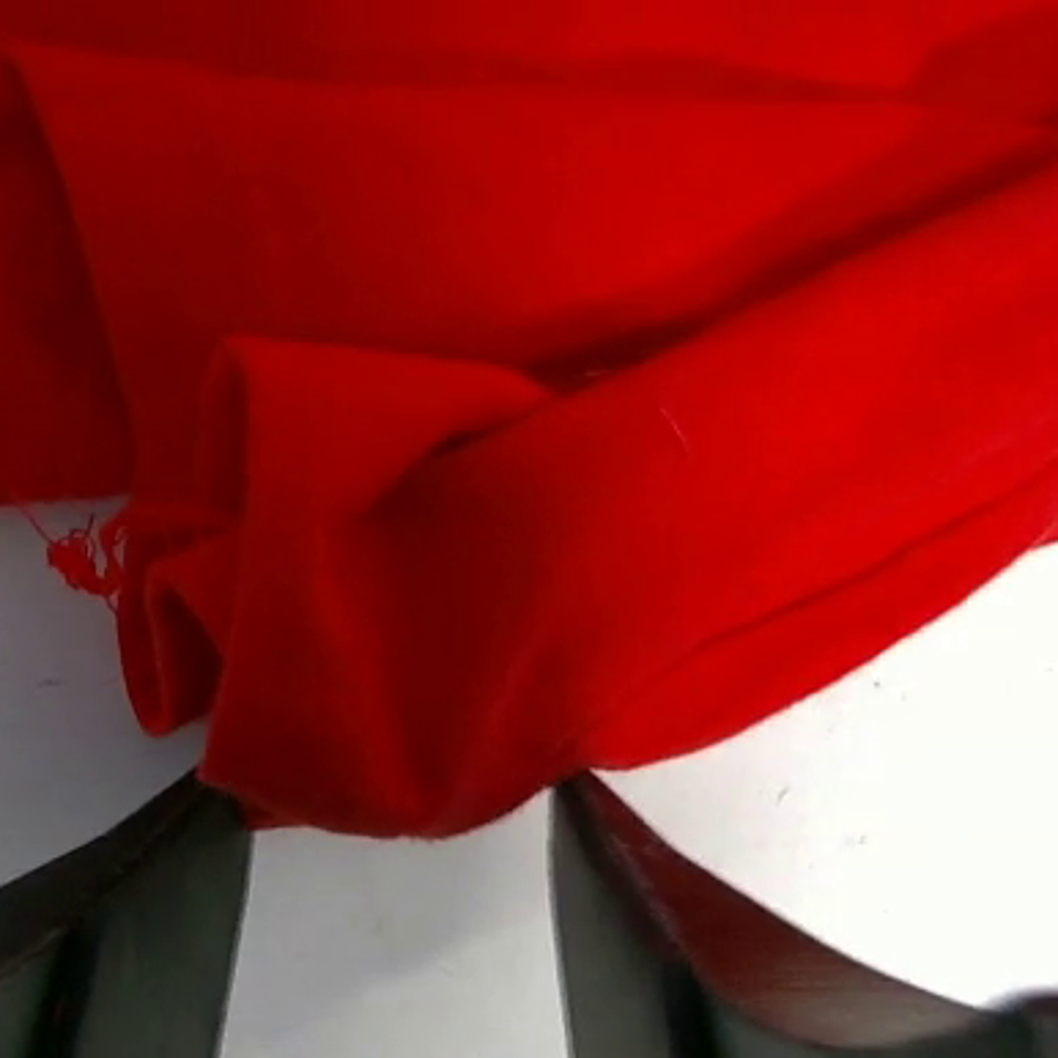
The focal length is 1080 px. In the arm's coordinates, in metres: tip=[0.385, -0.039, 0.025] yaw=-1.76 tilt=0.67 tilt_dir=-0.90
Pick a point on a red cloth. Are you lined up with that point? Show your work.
Red cloth: pixel (560, 368)
Spot straight below the gripper: (400, 784)
Error right in the picture ≈ 0.024 m
Error up in the picture ≈ 0.056 m
Picture right, in the arm's axes = (cos(yaw), sin(yaw)) = (cos(-1.76), sin(-1.76)) = (-0.188, -0.982)
Picture up, in the arm's axes = (-sin(yaw), cos(yaw)) = (0.982, -0.188)
Move = error right × picture right + error up × picture up = 0.024 × (-0.188, -0.982) + 0.056 × (0.982, -0.188) = (0.050, -0.034) m
New position = tip + move = (0.385, -0.039) + (0.050, -0.034) = (0.435, -0.073) m
Distance to move = √(0.050² + (-0.034)²) = 0.060 m
Lined up (within 0.02 m)? 0.060 ≥ 0.02, so no
